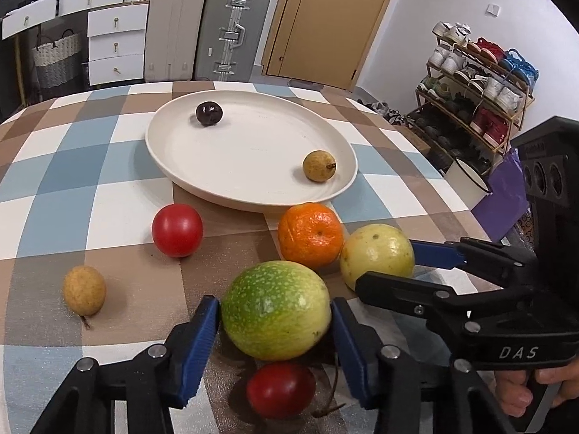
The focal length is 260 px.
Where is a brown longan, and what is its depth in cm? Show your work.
Location: (319, 165)
Opposite edges: (307, 155), (331, 178)
Span in pixels = sqrt((331 - 307)^2 + (178 - 155)^2) = 33 px
Physical span ≈ 2.8 cm
Distance = focal length * physical span / span in pixels = 260 * 2.8 / 33 = 22.1 cm
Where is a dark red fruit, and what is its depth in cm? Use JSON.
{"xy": [280, 390], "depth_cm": 9.2}
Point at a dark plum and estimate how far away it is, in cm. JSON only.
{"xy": [209, 113], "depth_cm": 23.4}
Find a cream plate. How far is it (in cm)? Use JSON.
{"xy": [181, 162], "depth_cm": 20.1}
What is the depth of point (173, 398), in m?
0.062
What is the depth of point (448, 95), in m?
1.102
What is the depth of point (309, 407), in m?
0.112
